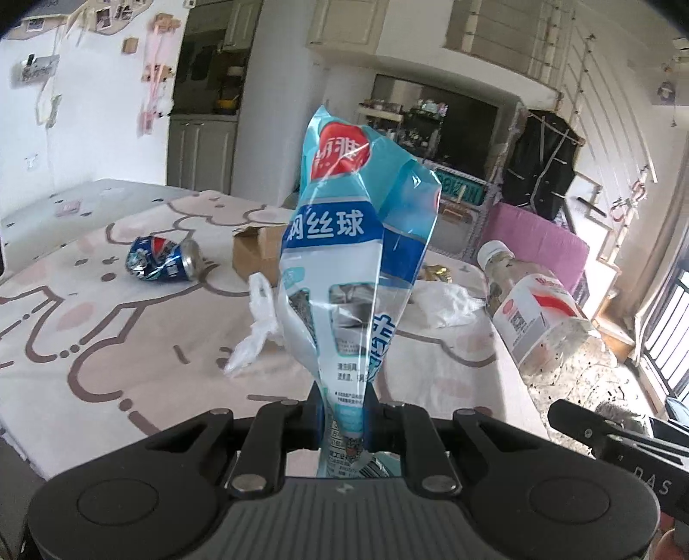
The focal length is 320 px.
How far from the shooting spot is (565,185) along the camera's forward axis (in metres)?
1.567

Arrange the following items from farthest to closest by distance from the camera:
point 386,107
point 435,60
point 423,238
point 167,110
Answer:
point 386,107 > point 435,60 > point 167,110 > point 423,238

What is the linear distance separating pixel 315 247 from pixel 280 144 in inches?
92.46

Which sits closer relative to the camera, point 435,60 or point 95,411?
point 95,411

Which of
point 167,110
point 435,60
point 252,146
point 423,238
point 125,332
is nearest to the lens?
point 423,238

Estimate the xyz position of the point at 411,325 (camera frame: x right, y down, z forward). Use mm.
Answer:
(94, 14, 444)

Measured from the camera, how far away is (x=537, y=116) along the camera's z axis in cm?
143.1

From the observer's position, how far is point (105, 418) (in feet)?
0.733

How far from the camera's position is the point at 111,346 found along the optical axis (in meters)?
0.291

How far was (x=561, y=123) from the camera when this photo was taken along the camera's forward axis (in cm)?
138.4

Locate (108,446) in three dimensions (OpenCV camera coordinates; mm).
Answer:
(-202, 112, 204)

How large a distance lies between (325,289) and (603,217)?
242.2 centimetres

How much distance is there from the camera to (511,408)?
1.075 ft

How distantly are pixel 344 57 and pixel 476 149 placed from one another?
3.941 feet

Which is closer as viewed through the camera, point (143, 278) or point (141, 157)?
point (143, 278)

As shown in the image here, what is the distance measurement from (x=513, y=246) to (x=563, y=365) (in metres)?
1.890

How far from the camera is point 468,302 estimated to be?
0.470 meters

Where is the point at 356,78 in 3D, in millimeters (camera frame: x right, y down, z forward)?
(98, -1872, 2045)

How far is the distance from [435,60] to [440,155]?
0.783 meters

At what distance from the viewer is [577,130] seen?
4.581ft

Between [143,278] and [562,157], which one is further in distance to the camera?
[562,157]

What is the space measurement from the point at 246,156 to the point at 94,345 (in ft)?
7.612

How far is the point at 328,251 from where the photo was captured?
0.109m
